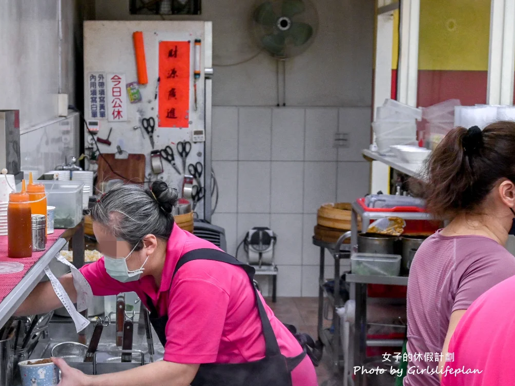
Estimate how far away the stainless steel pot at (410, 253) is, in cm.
368.6
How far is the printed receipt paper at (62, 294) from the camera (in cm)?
201.2
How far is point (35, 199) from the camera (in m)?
2.111
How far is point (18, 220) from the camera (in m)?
1.884
